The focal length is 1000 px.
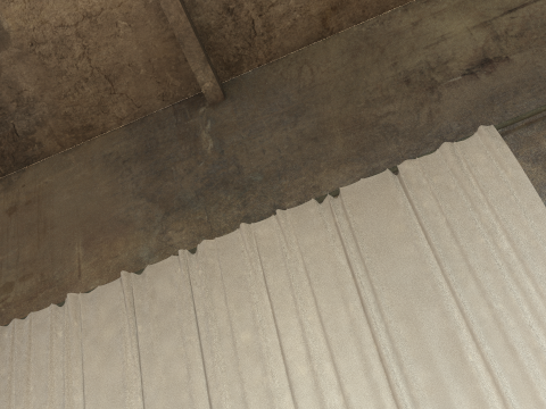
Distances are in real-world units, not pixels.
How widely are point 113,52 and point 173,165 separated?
4.85 feet

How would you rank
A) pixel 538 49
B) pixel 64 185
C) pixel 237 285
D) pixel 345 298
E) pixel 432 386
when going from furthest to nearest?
pixel 64 185
pixel 538 49
pixel 237 285
pixel 345 298
pixel 432 386

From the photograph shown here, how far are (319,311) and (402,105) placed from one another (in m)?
2.90

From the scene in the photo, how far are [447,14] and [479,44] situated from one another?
793 mm

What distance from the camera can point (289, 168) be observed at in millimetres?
10071

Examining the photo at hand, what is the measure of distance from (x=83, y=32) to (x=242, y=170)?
241cm

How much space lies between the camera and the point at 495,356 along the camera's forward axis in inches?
283

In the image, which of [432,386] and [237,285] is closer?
[432,386]

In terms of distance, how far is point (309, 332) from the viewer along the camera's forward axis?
8.00 meters

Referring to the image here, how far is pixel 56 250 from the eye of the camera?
412 inches

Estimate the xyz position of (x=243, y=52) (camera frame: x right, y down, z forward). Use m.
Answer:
(-0.32, -1.66, 11.60)

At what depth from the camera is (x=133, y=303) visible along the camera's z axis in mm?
9125

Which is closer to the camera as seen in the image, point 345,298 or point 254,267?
point 345,298

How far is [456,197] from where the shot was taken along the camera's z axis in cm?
863

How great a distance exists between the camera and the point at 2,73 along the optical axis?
11.3m

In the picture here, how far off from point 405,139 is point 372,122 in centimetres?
53

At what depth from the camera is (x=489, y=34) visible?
34.6 ft

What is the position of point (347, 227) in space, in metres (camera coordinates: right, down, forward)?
(0.66, 0.21, 8.90)

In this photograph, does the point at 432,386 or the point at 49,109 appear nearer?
the point at 432,386

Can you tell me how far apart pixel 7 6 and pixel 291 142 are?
10.8 feet

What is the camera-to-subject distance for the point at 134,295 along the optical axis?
9141 millimetres

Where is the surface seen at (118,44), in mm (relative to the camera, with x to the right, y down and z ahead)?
(-1672, -1701, 11298)

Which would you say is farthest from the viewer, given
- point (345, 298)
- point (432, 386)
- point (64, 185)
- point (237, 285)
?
point (64, 185)
